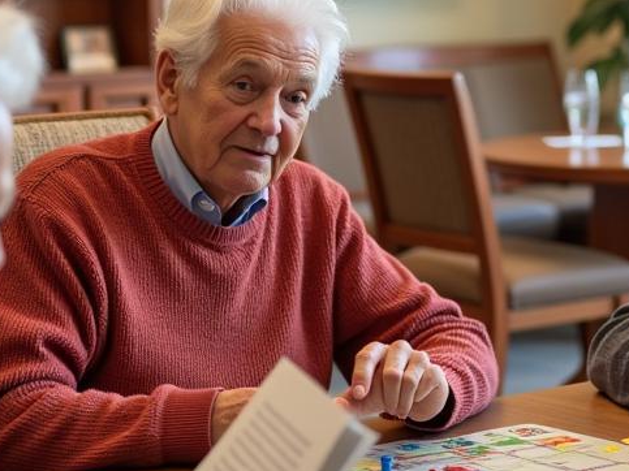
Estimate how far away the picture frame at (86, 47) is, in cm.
620.3
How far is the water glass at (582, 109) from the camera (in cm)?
525.8
